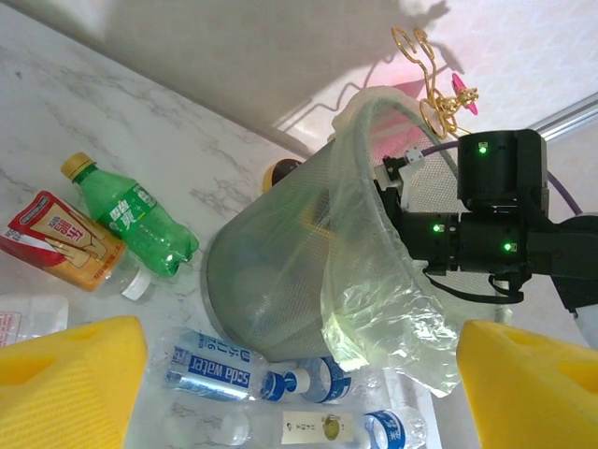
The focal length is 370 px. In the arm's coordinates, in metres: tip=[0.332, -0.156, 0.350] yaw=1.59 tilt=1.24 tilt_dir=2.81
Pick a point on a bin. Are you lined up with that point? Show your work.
Bin: pixel (280, 271)
Where the gripper would land if lowered straight down: (17, 415)
Offset right in the image: about 0.154 m
Offset up in the image: about 0.135 m
Image right, in the arm's axes = (cos(yaw), sin(yaw)) = (cos(1.59), sin(1.59)) = (-0.019, 1.000)
Image up, in the arm's axes = (-sin(yaw), cos(yaw)) = (-1.000, -0.019)
Move = offset right * image right + offset up * image up = 0.154 * (-0.019, 1.000) + 0.135 * (-1.000, -0.019) = (-0.138, 0.151) m
Goal = tip + move = (0.332, -0.156) + (-0.138, 0.151) = (0.194, -0.005) m
Distance to move = sqrt((-0.138)^2 + 0.151^2) = 0.205 m
Lined up (within 0.02 m)? 0.205 >= 0.02, so no
